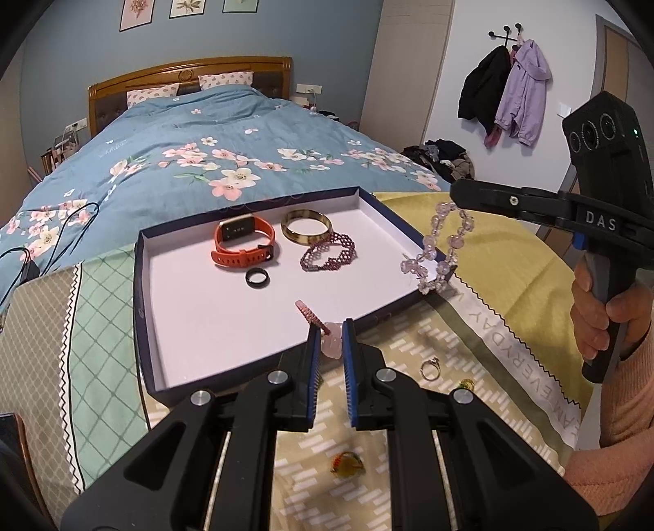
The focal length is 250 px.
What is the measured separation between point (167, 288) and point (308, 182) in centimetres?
43.8

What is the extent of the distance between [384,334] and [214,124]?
4.219 ft

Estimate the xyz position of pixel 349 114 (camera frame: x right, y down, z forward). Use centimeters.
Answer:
(21.1, -160.5, 237.6)

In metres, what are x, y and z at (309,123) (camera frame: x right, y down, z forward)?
(-0.109, -0.733, 1.171)

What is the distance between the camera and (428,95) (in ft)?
5.301

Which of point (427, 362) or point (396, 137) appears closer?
point (427, 362)

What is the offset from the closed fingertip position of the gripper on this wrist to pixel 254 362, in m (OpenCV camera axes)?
(-0.047, 0.027, 0.014)

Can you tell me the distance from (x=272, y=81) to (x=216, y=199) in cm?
191.0

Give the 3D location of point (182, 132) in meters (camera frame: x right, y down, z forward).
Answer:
(-0.568, -0.503, 0.747)

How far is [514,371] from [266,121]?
52.57 inches

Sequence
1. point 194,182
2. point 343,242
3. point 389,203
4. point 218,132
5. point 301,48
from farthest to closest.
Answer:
point 301,48 → point 218,132 → point 194,182 → point 389,203 → point 343,242

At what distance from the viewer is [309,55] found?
1741 millimetres

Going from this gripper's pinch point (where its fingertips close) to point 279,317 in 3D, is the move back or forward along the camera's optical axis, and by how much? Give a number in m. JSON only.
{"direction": "forward", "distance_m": 0.078}

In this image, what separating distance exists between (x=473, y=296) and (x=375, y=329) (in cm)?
13.9

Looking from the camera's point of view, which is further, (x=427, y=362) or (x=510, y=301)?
(x=510, y=301)

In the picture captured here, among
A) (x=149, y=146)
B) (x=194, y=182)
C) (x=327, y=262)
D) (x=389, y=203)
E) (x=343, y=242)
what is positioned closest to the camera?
(x=327, y=262)

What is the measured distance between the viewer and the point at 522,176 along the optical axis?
1190 millimetres

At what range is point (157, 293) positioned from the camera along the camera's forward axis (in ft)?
0.655

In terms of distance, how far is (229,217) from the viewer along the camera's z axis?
0.901 ft

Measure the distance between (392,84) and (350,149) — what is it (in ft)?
5.383

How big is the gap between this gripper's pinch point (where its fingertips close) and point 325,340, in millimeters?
9

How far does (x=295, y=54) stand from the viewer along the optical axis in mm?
1682

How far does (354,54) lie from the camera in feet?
6.151

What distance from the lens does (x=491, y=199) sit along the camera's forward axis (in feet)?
0.407

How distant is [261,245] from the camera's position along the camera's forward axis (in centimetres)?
24.2

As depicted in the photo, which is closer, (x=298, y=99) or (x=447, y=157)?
(x=447, y=157)

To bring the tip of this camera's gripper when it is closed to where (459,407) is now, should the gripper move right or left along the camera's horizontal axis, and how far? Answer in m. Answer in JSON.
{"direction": "right", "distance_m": 0.040}
